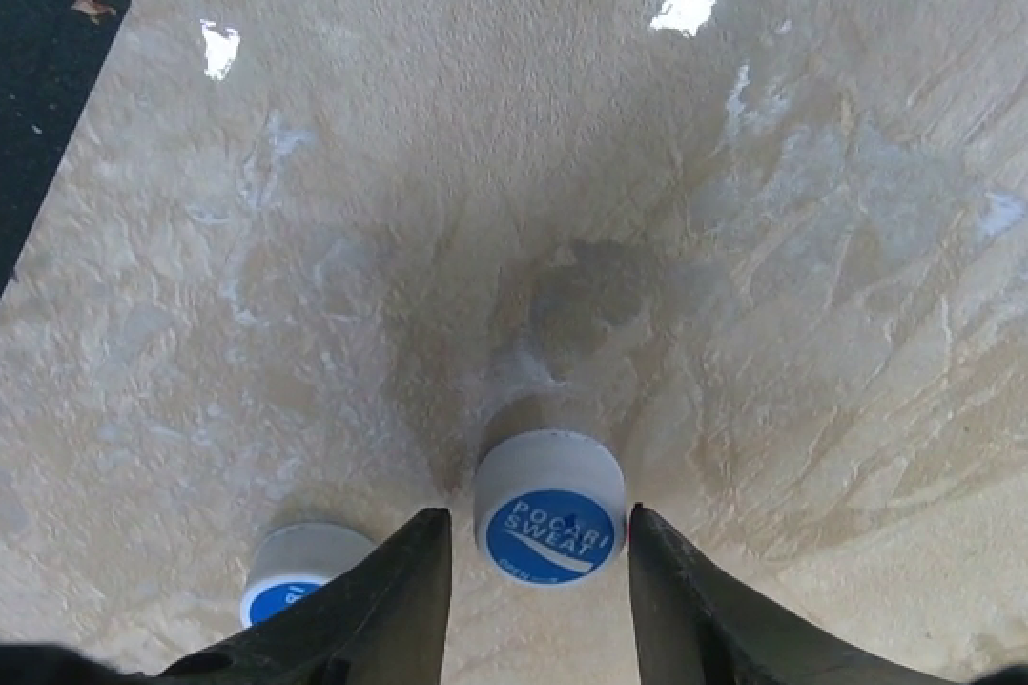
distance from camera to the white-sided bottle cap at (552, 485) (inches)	5
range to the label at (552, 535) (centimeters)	14
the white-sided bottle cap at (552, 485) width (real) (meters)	0.03
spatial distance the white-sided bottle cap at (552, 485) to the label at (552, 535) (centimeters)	1
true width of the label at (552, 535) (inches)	1
